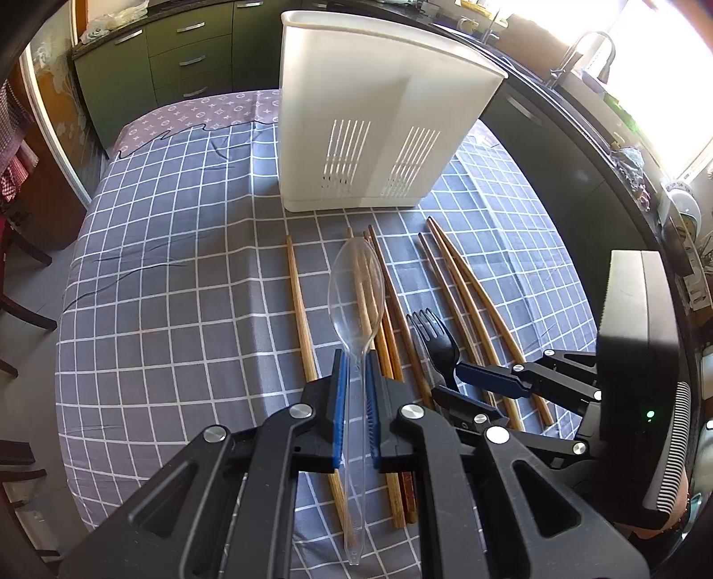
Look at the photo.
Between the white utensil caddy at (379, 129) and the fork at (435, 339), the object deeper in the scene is the fork.
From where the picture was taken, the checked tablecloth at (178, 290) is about 7.0 in away.
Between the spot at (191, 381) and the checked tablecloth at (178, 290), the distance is 2.7 in.
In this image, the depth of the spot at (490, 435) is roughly 2.5 in.
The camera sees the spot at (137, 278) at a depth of 6.7 in.
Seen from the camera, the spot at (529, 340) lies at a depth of 8.9 in.
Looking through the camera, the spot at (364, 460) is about 6.2 in away.
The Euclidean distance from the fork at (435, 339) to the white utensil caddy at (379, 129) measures 6.1 in.
